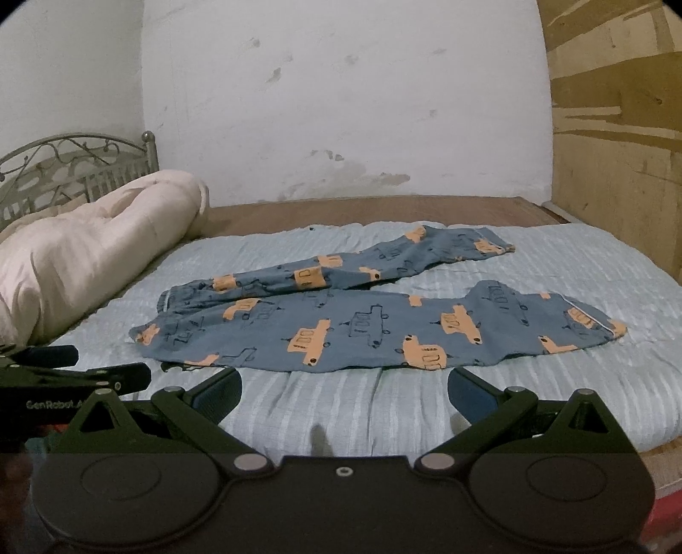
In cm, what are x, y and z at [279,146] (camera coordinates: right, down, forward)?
(-34.4, -77.6, 154.9)

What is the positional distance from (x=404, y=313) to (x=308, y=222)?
33.28 inches

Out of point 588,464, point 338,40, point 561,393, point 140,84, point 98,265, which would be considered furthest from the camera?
point 140,84

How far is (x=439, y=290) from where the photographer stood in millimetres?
448

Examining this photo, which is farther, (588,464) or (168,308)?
(168,308)

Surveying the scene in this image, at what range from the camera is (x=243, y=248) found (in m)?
0.746

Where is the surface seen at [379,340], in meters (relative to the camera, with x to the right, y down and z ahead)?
(0.038, 0.052, 0.344)

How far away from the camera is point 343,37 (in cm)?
122.4

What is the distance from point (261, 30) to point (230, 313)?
1709mm

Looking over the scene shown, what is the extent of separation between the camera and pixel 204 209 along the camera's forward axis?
1066mm

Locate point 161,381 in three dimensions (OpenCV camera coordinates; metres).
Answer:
(-0.198, 0.096, 0.296)

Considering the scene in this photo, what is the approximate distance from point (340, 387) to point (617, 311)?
0.403 metres

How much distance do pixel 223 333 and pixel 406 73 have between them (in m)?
1.482

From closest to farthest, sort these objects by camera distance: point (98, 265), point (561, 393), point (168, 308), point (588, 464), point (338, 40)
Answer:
point (588, 464), point (561, 393), point (168, 308), point (98, 265), point (338, 40)

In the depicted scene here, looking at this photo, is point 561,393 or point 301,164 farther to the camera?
point 301,164

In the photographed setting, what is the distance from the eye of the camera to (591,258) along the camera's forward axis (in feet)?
1.630

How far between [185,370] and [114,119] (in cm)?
195.7

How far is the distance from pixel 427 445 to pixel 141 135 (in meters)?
2.255

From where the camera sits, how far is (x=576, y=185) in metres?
1.020

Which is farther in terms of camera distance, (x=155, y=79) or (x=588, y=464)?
(x=155, y=79)

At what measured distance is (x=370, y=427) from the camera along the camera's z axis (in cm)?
22.5

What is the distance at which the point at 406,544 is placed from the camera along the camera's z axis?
35mm

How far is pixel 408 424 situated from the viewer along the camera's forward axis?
22.0 cm
